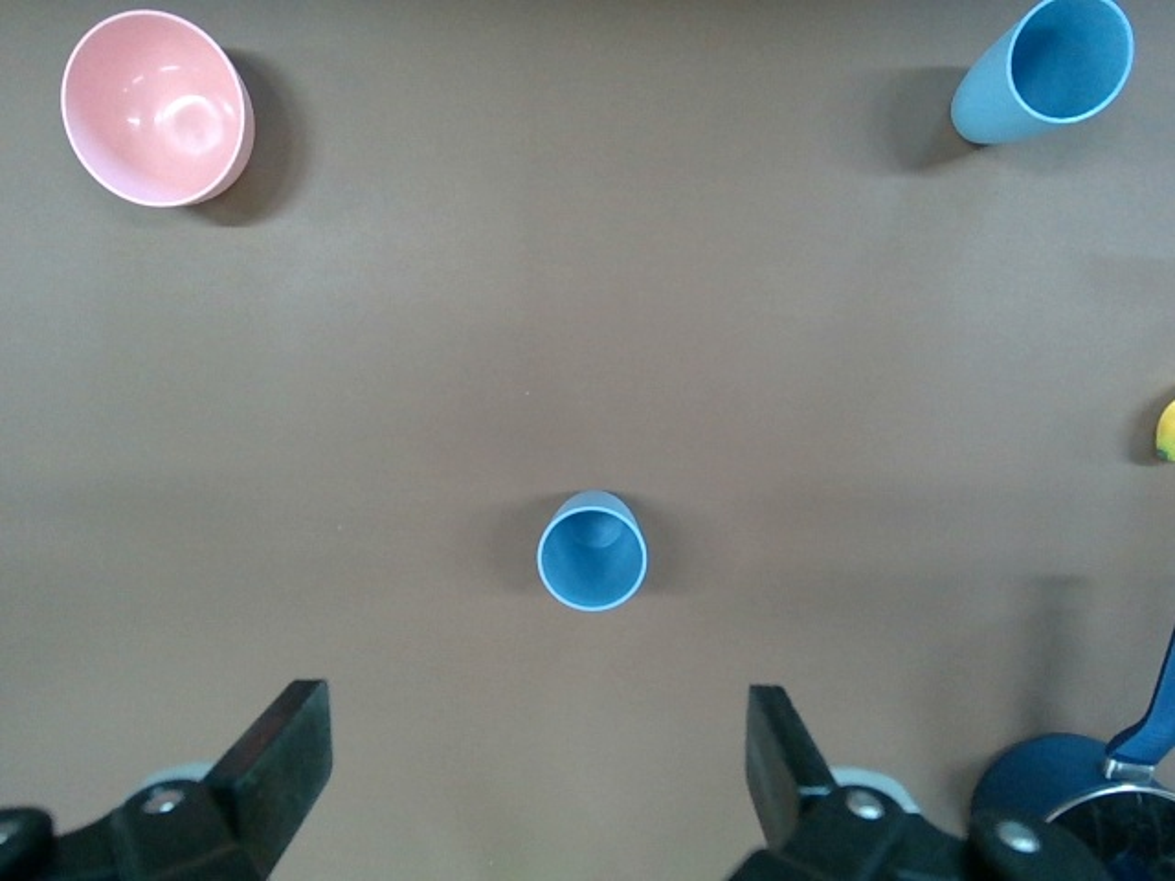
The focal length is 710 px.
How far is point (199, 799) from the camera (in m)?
0.11
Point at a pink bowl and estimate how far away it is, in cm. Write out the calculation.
Position in the image: (156, 109)
Opposite edges: (74, 151), (236, 69)
Size in pixels = sqrt((236 - 74)**2 + (151 - 69)**2) = 182 px
Real size ~ 13.3 cm
Distance from the camera = focal length * real size / size in pixels = 710 * 13.3 / 182 = 51.9 cm
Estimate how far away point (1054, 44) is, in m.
0.50
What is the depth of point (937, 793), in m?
0.65
